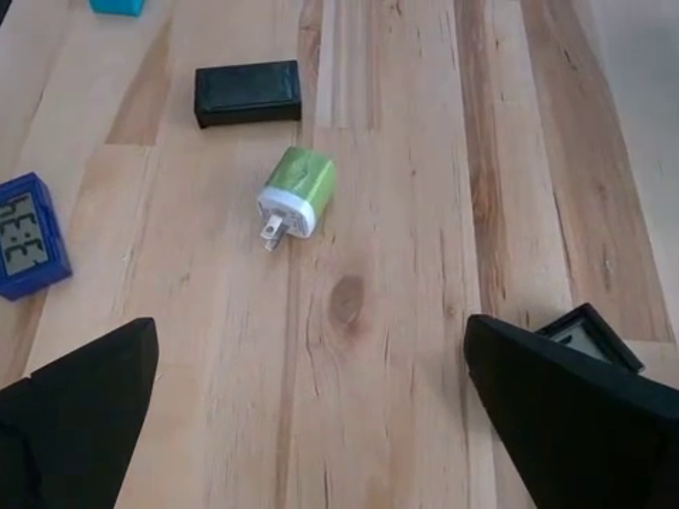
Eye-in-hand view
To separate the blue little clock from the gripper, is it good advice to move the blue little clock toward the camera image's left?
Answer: yes
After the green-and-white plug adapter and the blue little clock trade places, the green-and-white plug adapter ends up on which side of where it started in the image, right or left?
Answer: left
